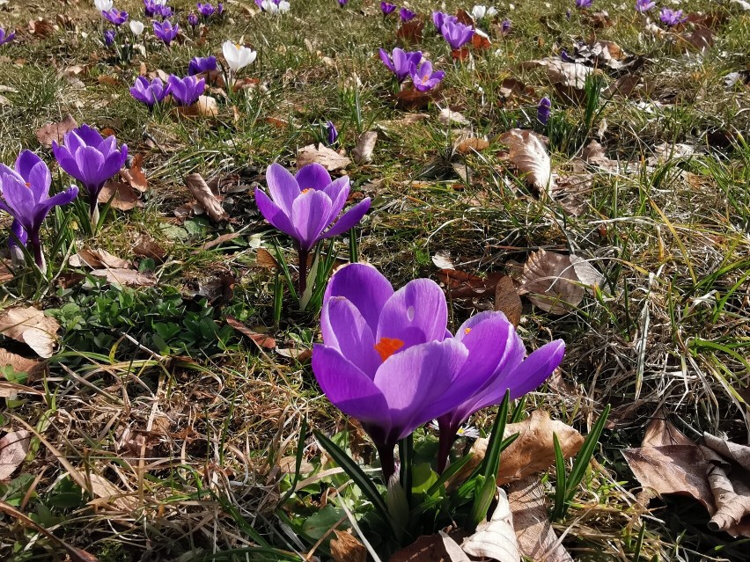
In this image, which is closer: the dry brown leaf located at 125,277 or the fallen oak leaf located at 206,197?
the dry brown leaf

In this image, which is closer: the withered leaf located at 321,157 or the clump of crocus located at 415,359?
the clump of crocus

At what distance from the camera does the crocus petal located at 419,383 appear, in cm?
about 29.9cm

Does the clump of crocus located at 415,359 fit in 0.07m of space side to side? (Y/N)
N

